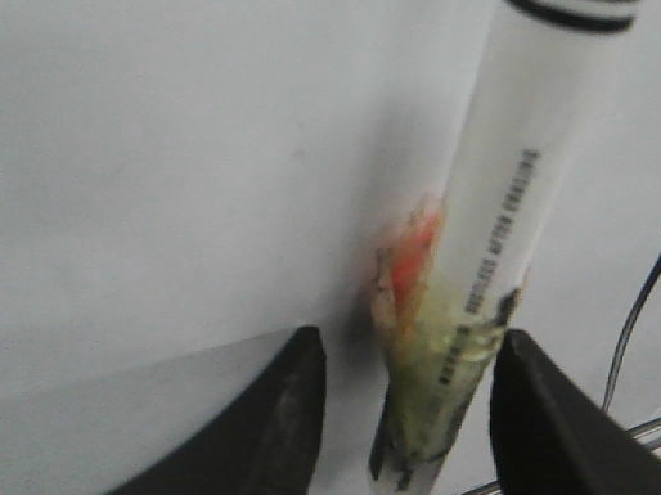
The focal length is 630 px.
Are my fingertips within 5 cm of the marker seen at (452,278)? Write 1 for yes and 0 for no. 1
